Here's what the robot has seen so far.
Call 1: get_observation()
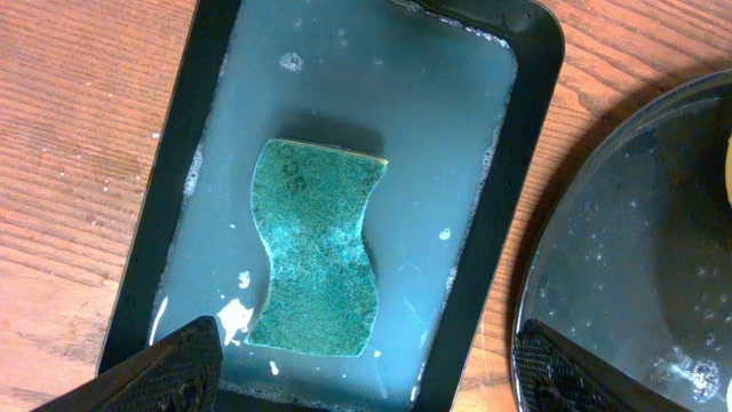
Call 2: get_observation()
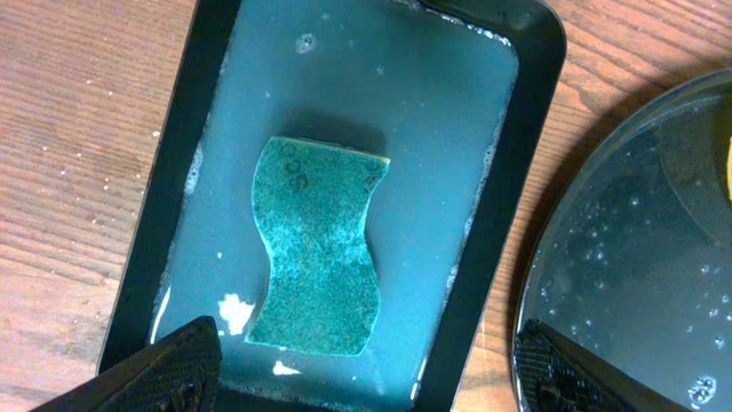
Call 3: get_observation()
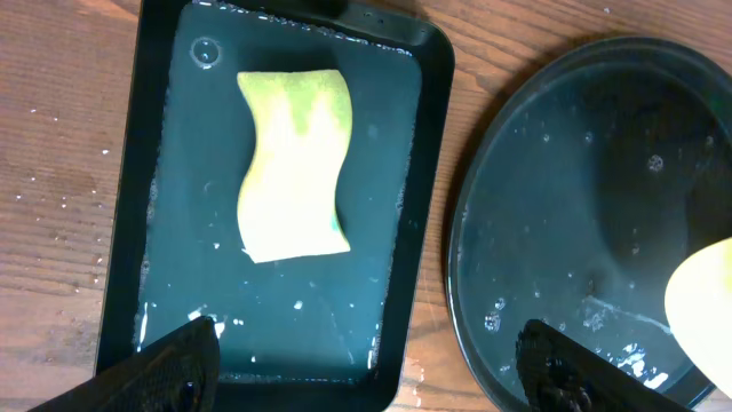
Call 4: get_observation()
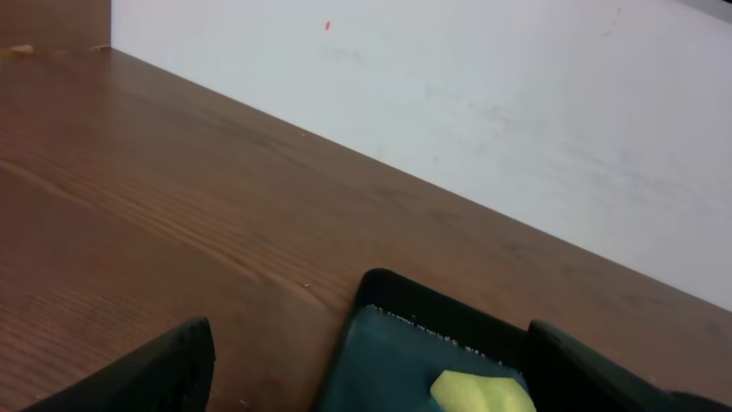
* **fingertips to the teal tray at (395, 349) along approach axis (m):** 0.151
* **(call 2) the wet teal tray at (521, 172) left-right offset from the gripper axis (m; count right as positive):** +0.091
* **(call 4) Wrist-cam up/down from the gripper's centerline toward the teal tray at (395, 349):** down
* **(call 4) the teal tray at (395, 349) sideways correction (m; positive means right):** +0.022
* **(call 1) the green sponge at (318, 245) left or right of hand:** left
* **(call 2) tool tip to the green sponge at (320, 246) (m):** 0.107
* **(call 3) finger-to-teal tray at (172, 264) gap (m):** 0.200
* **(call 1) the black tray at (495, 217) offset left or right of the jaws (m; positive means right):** +0.079
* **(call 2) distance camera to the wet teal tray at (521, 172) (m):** 0.221
